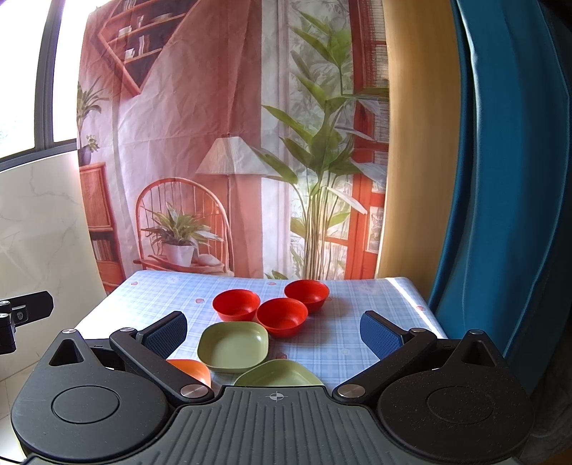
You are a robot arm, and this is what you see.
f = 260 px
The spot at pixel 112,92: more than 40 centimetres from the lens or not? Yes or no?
yes
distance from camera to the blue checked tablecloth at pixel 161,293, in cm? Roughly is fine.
77 centimetres
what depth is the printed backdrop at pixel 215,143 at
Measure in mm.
811 millimetres
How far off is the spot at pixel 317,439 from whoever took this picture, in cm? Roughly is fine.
4 centimetres
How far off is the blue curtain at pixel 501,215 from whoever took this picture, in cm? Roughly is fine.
36 centimetres
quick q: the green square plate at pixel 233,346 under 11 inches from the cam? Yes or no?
no
